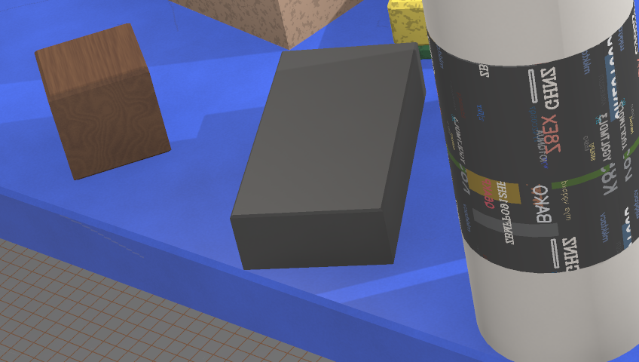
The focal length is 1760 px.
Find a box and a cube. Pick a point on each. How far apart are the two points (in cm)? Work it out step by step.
Box: pixel (331, 159), depth ≈ 62.4 cm
Cube: pixel (102, 101), depth ≈ 67.0 cm
Offset across the image ≈ 9.0 cm
Depth offset = 67.0 - 62.4 = 4.6 cm
Distance = √(offset across the image² + depth offset²) = √(9.0² + 4.6²) = 10.1 cm
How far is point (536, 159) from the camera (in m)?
0.505
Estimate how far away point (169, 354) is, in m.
1.946
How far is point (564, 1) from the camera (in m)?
0.475
